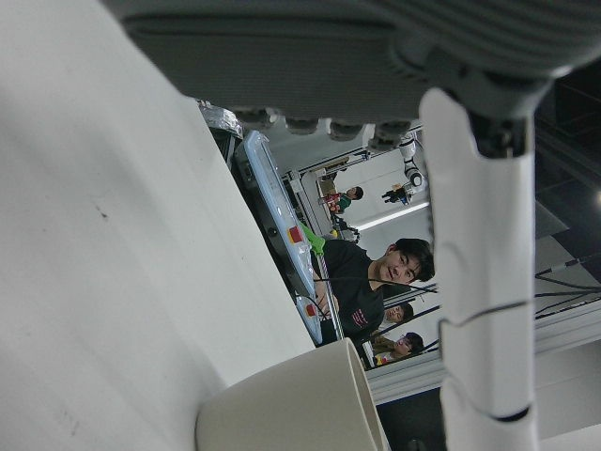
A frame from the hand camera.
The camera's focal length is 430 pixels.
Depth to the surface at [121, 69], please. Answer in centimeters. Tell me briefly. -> From the lens, the surface at [121, 69] is about 35 cm away.
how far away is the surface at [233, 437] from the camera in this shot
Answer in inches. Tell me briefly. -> The surface at [233, 437] sits 10 in from the camera.
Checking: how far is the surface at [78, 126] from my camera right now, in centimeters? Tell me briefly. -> The surface at [78, 126] appears at a camera distance of 26 cm.
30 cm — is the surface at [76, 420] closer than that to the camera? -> yes
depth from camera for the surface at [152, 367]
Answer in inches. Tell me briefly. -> The camera is separated from the surface at [152, 367] by 10 in.
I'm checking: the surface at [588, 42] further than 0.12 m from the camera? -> no
